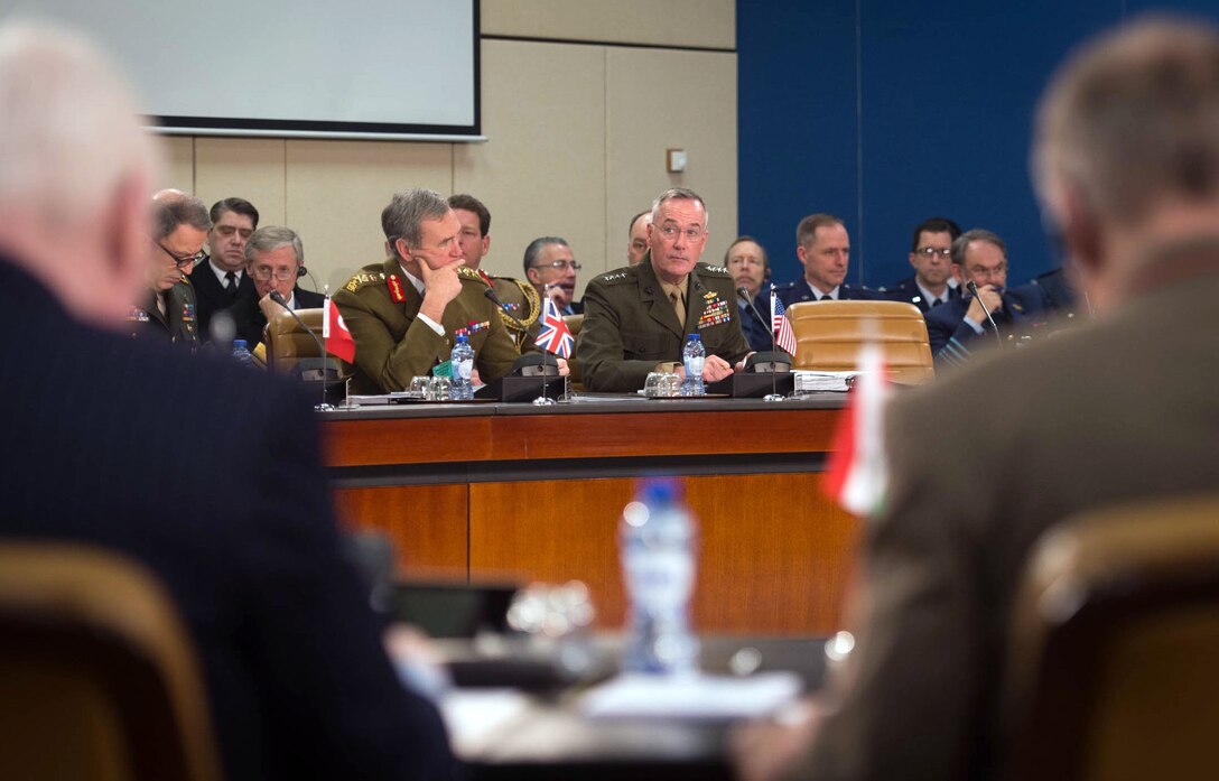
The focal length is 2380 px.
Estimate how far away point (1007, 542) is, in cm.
270.7
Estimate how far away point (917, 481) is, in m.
2.70
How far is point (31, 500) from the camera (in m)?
2.69
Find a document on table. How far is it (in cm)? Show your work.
Position in the image: (692, 695)
Opposite edges: (580, 702), (800, 693)
Apparent span = sqrt((800 - 580)^2 + (702 - 693)^2) = 220 px
Physical span ≈ 28.1 cm
Depth = focal length * physical span / apparent span = 2380 * 28.1 / 220 = 304.0 cm
